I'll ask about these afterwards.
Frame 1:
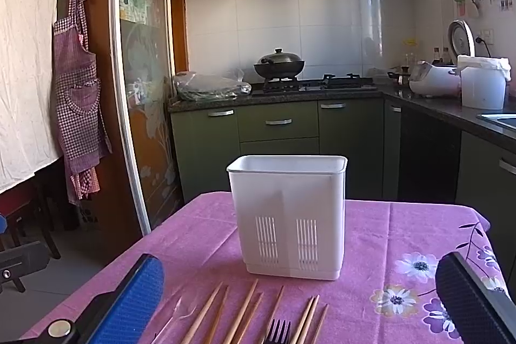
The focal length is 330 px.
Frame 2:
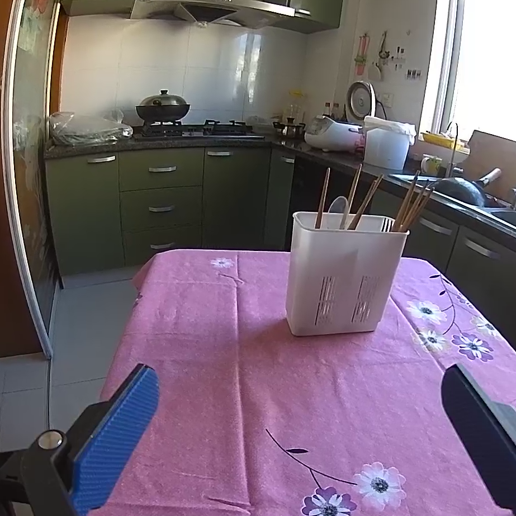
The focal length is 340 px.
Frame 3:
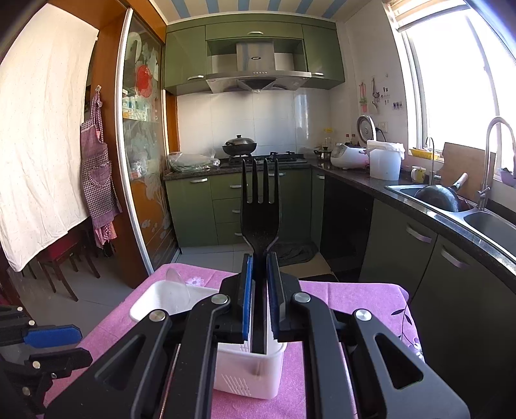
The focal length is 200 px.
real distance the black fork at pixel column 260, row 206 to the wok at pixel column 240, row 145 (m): 1.64
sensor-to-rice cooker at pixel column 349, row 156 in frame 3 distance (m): 1.19
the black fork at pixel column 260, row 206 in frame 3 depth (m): 0.13
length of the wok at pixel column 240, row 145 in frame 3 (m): 0.31
